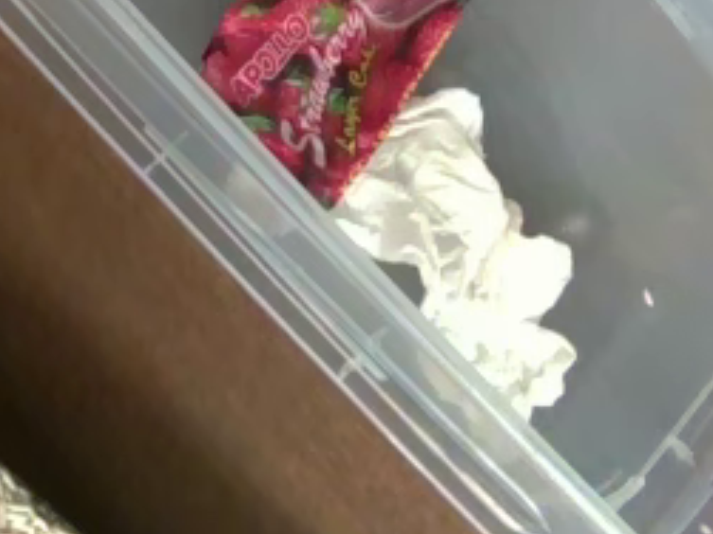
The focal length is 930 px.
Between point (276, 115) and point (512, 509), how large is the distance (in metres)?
0.147

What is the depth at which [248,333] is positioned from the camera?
278 millimetres

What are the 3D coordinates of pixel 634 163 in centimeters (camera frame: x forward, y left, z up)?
(32.6, -9.7, 3.7)

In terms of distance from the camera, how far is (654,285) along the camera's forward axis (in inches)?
12.92

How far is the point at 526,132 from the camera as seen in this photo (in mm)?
311

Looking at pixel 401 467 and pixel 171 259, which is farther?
pixel 401 467

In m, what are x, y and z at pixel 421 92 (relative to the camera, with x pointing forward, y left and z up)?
(0.297, -0.021, 0.057)

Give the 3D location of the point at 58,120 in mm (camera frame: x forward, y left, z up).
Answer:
(259, 86, 42)

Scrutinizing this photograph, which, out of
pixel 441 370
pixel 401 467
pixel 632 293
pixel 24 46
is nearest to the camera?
pixel 441 370

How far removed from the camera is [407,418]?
0.294 m

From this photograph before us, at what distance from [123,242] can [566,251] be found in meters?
0.135

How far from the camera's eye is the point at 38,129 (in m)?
0.257

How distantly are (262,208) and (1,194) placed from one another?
7.4cm

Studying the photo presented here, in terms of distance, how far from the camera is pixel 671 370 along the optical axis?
1.083 feet

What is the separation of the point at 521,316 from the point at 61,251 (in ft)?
0.456

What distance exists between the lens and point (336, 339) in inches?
11.24

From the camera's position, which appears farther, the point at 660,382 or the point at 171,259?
the point at 660,382

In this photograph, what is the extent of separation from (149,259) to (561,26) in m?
0.161

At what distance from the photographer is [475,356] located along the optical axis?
0.935 feet

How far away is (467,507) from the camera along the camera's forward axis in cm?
30.3

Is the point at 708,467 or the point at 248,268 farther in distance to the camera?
the point at 708,467

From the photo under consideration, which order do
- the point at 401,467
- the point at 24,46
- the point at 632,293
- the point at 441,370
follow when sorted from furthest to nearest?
the point at 632,293
the point at 401,467
the point at 24,46
the point at 441,370

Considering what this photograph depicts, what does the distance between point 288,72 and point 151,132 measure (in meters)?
0.043
